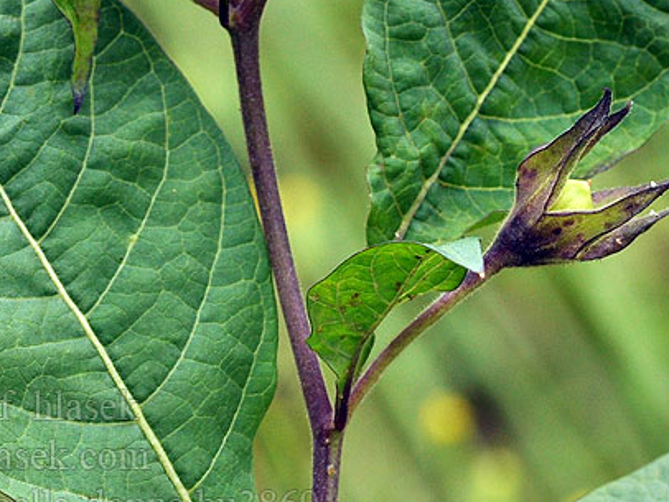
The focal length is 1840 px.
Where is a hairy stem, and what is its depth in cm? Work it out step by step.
Location: (414, 334)
Endpoints: (348, 404), (488, 270)
Size in pixels = √((488 - 348)² + (404 - 270)²) = 194 px
Physical size ≈ 1.9 cm
Depth = focal length × physical size / size in pixels = 1840 × 1.9 / 194 = 18.0 cm
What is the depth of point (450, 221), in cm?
19.3
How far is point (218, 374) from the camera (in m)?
0.185
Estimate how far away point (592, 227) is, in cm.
17.4
